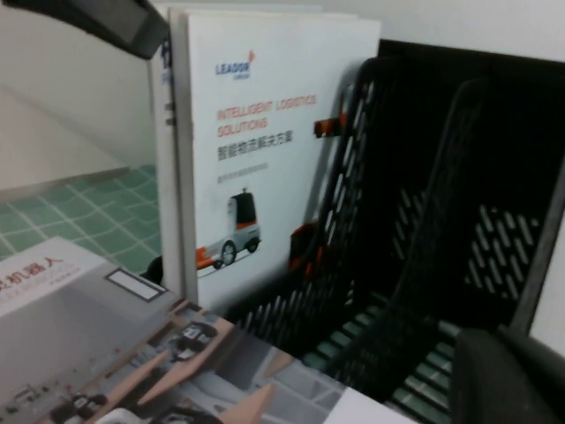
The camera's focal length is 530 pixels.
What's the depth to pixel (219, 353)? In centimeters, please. 31.4 centimeters
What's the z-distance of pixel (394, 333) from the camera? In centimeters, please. 45.1 centimeters
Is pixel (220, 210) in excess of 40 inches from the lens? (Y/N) N
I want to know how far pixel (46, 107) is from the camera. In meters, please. 0.883 meters
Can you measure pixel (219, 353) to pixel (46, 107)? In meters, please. 0.715 meters
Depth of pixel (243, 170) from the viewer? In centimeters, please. 40.5 centimeters
